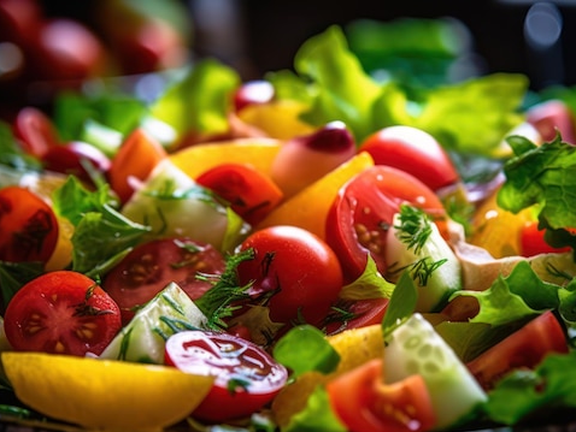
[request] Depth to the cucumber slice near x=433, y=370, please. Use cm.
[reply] Roughly 34.9 cm from the viewpoint.
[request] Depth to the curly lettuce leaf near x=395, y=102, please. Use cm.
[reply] Roughly 51.2 cm from the viewpoint.
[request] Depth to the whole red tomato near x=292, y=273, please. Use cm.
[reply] Roughly 39.5 cm from the viewpoint.
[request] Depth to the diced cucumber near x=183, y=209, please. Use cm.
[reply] Roughly 43.3 cm from the viewpoint.
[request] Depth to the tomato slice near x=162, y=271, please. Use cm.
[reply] Roughly 41.5 cm from the viewpoint.
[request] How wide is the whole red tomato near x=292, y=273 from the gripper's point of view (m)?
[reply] Approximately 0.028 m.
